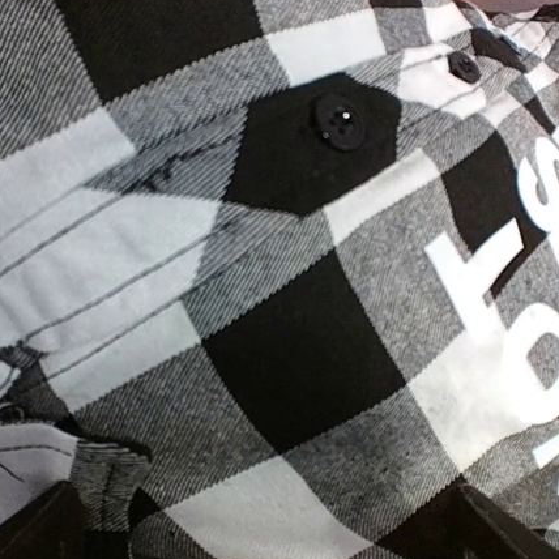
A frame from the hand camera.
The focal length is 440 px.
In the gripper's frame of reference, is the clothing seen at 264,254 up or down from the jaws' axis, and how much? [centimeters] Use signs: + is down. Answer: -5.6
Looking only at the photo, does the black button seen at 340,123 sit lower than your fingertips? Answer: no
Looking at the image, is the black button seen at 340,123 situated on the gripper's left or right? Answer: right
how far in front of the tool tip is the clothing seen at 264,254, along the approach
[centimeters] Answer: 2.1
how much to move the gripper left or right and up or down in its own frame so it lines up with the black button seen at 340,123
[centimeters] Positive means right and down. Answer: (1.7, -8.2)
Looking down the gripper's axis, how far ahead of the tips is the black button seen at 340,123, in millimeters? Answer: 38
